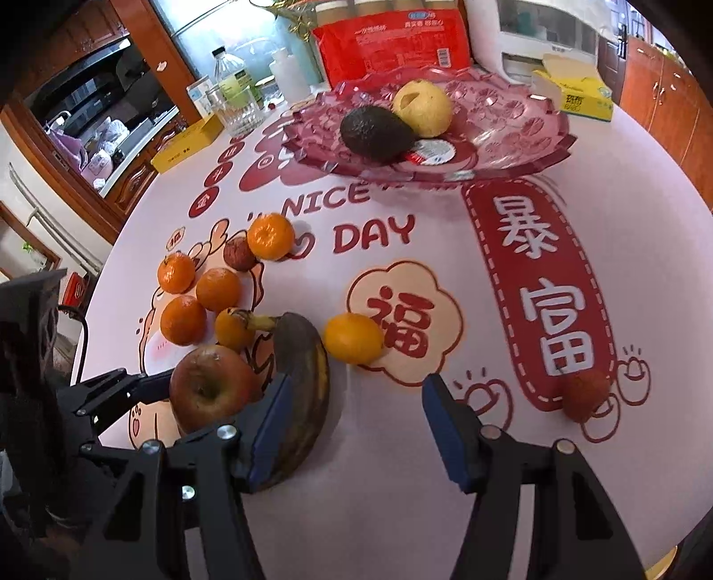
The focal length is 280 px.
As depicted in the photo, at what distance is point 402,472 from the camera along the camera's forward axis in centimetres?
13.9

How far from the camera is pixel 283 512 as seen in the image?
13.9 cm

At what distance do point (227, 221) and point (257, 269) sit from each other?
104 mm

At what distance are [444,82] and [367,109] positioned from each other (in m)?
0.15

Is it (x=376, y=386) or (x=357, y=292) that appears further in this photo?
(x=357, y=292)

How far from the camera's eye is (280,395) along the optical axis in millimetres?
100

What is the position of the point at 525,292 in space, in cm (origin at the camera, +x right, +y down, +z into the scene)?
(11.9, -1.0, 16.7)

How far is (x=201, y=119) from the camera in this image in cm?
46.2

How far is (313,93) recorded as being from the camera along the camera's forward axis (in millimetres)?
438

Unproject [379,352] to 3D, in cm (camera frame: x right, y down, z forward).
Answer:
(1.3, 2.7, 16.0)

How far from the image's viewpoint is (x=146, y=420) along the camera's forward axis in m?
0.19

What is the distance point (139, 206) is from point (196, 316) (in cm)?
49.2

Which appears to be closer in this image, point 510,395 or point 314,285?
point 510,395

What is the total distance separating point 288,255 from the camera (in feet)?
0.76

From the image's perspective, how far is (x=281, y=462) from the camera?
0.13m

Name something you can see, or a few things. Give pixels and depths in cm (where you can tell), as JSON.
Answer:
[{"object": "pink glass dish", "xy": [513, 147]}, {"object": "pear", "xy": [424, 107], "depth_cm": 21.8}, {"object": "avocado", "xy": [374, 134], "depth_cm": 21.3}, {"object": "white tablecloth", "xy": [401, 491], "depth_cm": 13.3}, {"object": "blackened banana", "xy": [303, 393], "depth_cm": 14.7}]

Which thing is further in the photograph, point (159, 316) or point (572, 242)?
point (159, 316)

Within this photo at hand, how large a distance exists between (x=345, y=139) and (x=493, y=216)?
153mm
